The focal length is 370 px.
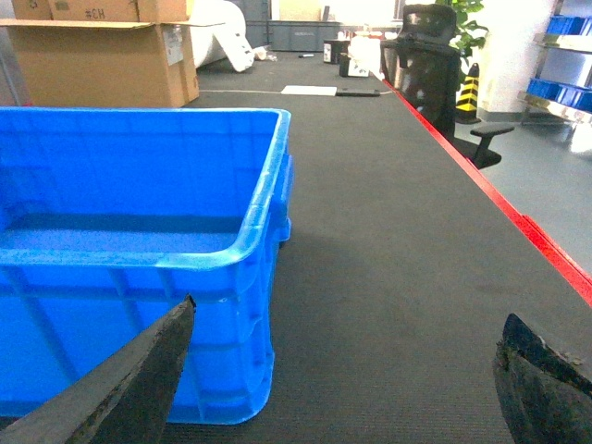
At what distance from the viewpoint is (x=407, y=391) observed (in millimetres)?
319

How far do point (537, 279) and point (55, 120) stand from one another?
0.648m

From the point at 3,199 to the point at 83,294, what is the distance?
435 mm

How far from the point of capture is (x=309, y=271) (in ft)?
1.521

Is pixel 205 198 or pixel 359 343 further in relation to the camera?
pixel 205 198

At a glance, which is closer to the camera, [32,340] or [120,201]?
[32,340]

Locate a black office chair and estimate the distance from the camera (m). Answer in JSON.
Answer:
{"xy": [436, 79], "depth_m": 1.559}

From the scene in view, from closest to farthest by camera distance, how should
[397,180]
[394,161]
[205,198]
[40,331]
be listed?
1. [40,331]
2. [205,198]
3. [397,180]
4. [394,161]

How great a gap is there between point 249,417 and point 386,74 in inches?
72.67

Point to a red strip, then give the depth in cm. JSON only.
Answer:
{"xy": [517, 222], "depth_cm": 57.4}

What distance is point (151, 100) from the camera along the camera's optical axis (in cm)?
111.0

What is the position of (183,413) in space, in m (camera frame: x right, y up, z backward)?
(-0.093, -0.143, -0.286)

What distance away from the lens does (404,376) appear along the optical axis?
0.332 meters

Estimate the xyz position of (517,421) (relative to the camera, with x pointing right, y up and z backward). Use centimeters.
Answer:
(4.9, -4.4, -8.3)

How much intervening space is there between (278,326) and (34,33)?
3.818 ft

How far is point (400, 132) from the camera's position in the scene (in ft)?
3.244

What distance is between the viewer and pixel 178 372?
93 millimetres

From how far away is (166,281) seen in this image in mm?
206

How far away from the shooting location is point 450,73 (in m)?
1.513
